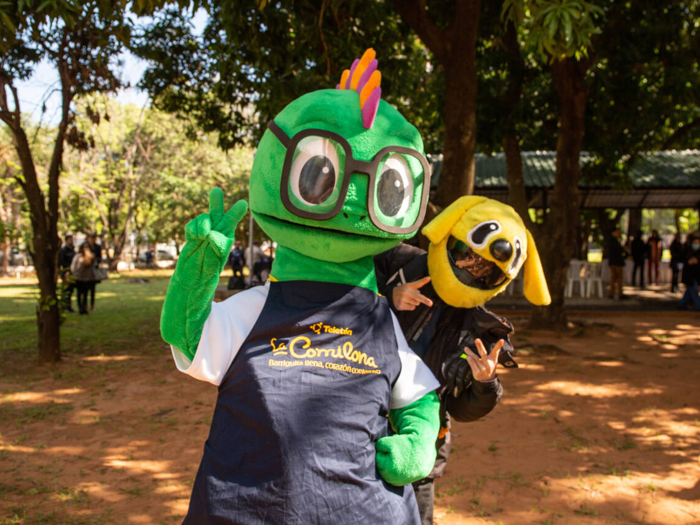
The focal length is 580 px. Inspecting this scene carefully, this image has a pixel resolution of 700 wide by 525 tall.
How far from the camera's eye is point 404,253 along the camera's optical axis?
2.25m

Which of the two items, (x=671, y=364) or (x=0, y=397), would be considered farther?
(x=671, y=364)

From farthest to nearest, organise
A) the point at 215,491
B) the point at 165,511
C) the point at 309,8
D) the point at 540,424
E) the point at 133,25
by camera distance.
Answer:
the point at 133,25, the point at 309,8, the point at 540,424, the point at 165,511, the point at 215,491

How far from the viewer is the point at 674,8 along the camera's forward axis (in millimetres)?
8690

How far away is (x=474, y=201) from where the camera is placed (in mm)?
2162

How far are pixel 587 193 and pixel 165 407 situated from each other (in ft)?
42.0

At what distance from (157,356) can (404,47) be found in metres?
6.44

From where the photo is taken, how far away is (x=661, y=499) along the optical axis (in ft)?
13.1

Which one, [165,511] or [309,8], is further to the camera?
[309,8]

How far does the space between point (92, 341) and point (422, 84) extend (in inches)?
322

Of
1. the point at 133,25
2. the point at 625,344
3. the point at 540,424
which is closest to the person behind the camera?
the point at 540,424

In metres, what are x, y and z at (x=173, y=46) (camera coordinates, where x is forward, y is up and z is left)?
(9.36, 3.50, 2.85)

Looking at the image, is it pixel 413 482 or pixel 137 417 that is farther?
pixel 137 417

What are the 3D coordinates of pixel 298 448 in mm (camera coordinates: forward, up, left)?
(1657, -532, 147)

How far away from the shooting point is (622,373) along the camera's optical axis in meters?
7.32

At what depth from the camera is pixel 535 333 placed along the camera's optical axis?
963cm

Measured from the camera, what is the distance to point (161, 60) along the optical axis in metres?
9.09

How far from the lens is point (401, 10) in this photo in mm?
6203

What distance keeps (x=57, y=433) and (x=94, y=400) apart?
987mm

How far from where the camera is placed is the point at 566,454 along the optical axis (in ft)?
15.7

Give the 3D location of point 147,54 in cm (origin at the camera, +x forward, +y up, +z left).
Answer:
(894, 321, 313)

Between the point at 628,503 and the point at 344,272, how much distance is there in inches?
127

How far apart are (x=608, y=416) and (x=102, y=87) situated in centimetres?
744
